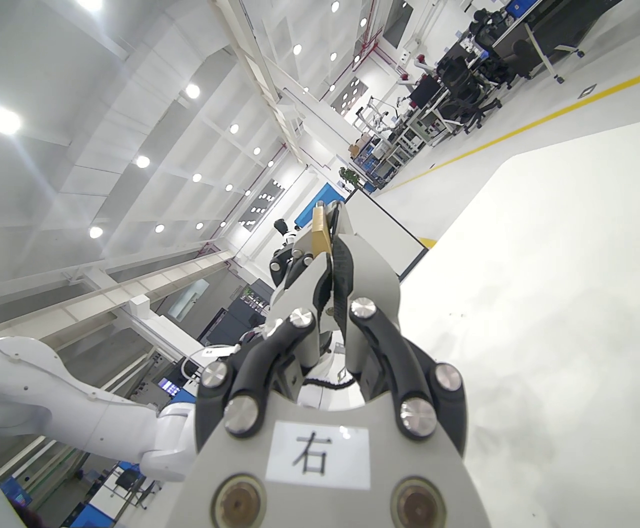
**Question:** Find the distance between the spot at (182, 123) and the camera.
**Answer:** 366.3 cm

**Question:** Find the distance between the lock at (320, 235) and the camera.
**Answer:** 16.0 cm

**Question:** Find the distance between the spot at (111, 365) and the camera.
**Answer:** 432.2 cm

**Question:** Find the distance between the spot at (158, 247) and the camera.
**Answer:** 506.4 cm

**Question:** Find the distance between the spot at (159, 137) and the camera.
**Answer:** 349.0 cm

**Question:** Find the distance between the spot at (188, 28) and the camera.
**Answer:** 272.5 cm

